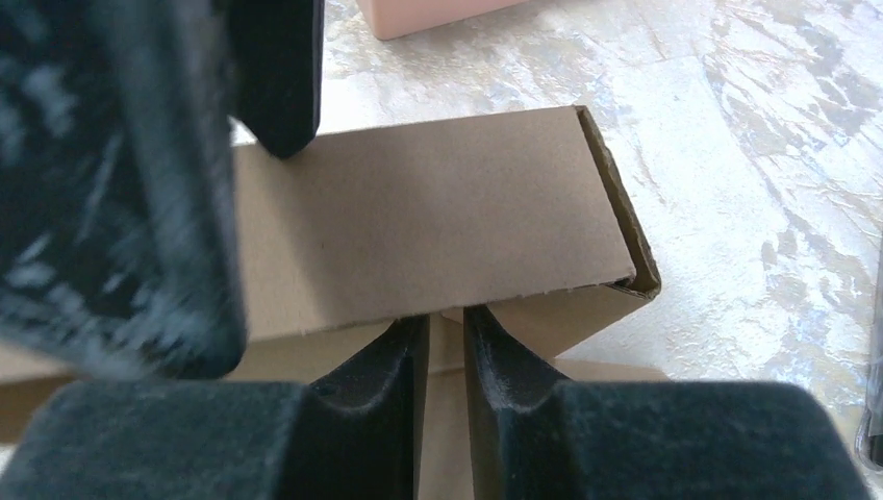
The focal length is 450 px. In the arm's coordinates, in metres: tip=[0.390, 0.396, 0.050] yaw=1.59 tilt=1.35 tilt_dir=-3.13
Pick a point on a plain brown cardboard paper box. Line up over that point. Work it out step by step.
Plain brown cardboard paper box: at (436, 216)
Spot straight below the gripper: (445, 303)
Error right in the picture ~ -0.004 m
Error up in the picture ~ 0.001 m
Picture right, in the arm's axes = (cos(yaw), sin(yaw)) = (cos(1.59), sin(1.59)) = (-0.019, 1.000)
Picture up, in the arm's axes = (-sin(yaw), cos(yaw)) = (-1.000, -0.019)
Move = error right * picture right + error up * picture up = -0.004 * (-0.019, 1.000) + 0.001 * (-1.000, -0.019) = (-0.001, -0.004) m
New position = tip + move = (0.390, 0.396) + (-0.001, -0.004) = (0.389, 0.392) m
Length of the move = sqrt((-0.001)**2 + (-0.004)**2) = 0.004 m
Lined up already (within 0.02 m)? 0.004 < 0.02, so yes
